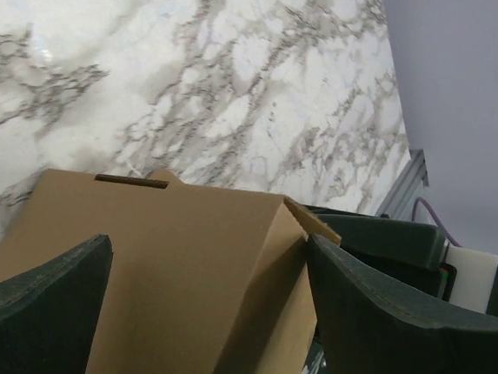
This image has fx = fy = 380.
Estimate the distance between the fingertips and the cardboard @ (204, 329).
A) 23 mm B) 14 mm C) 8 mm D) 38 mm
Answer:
D)
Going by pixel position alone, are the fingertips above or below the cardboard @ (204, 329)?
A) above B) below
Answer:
A)
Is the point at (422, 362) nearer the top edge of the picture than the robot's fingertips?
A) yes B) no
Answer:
B)
